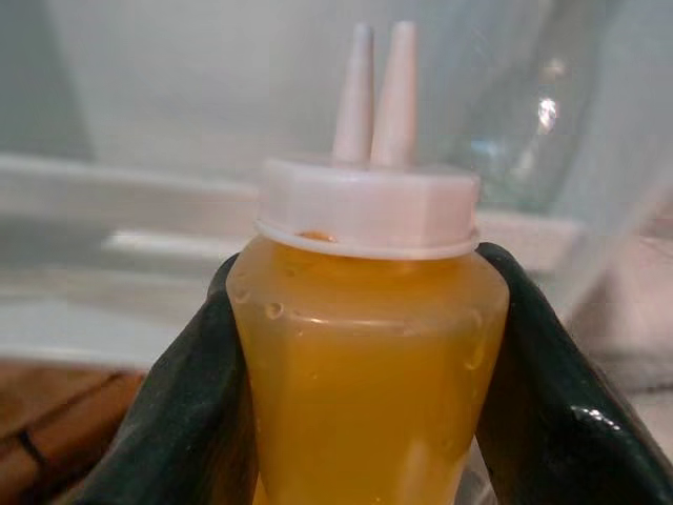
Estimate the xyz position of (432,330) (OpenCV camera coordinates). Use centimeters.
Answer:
(1.3, 1.1, 5.7)

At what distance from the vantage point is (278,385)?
0.06 meters

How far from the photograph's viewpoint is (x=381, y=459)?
2.48 inches

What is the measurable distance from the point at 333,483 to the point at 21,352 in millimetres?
212

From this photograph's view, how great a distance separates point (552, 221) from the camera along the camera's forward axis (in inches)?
6.32

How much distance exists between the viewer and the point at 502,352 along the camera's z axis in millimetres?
66

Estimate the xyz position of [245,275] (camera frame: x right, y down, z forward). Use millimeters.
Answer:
(-14, 4, 64)

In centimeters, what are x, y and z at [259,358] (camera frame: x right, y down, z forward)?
(-1.1, 1.5, 6.0)

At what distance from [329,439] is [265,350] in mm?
17

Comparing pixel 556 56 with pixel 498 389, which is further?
pixel 556 56

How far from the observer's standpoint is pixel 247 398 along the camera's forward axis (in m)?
0.06

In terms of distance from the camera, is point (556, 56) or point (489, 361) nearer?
point (489, 361)

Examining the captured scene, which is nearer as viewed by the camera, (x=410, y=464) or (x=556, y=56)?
(x=410, y=464)

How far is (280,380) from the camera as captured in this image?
0.197 feet

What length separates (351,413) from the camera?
6.0cm

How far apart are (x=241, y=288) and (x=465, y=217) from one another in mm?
35

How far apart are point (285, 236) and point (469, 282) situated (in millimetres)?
28

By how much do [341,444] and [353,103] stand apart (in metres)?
0.05

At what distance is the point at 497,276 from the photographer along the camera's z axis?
0.223ft

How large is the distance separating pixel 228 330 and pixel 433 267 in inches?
1.24

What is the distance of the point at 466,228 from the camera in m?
0.06
